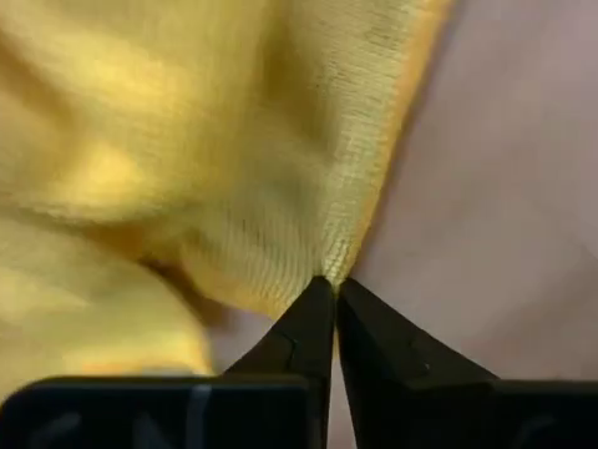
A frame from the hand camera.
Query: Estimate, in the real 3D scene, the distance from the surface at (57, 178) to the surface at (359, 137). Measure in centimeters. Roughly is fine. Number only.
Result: 7
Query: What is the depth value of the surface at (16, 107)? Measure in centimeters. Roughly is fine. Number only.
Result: 9
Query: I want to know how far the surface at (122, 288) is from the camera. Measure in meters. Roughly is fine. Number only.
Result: 0.11
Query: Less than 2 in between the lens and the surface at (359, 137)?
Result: No
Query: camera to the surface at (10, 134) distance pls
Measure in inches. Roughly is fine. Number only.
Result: 4
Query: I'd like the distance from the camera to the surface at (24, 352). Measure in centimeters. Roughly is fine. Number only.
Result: 13
